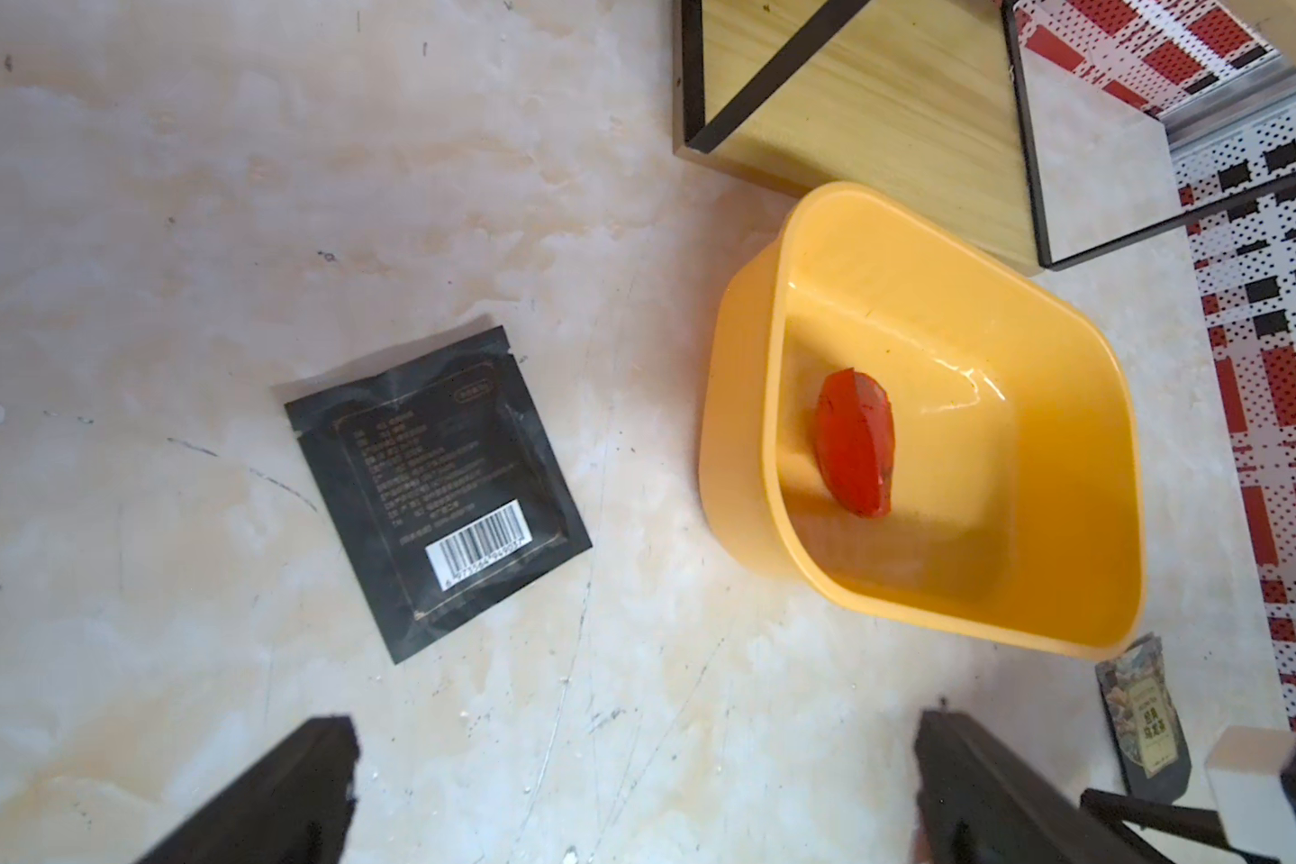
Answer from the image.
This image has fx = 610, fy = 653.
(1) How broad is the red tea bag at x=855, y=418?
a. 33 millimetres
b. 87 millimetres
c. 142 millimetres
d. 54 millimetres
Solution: a
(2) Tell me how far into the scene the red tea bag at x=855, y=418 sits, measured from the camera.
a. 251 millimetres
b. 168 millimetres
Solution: a
